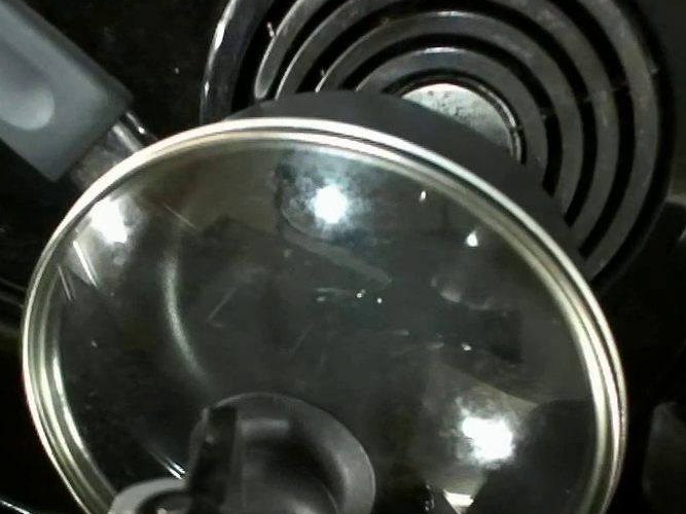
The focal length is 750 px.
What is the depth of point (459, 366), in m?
0.234
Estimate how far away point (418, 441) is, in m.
0.253
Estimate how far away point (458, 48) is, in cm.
26.0
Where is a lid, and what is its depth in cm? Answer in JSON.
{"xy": [288, 261], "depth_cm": 22.8}
